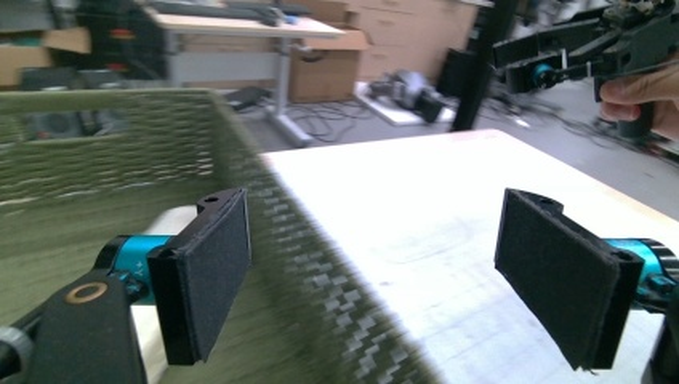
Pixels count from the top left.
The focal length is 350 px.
Looking through the camera, the surface at column 388, row 37 is about 2.923 meters away.
Ranking the surface at column 383, row 367 and the surface at column 175, row 108 by depth, the farther comes out as the surface at column 175, row 108.
Of the surface at column 569, row 308 and the surface at column 167, row 21, the more remote from the camera is the surface at column 167, row 21.
The surface at column 80, row 247 is at a depth of 0.314 meters.
The surface at column 357, row 341 is at a depth of 0.184 meters.
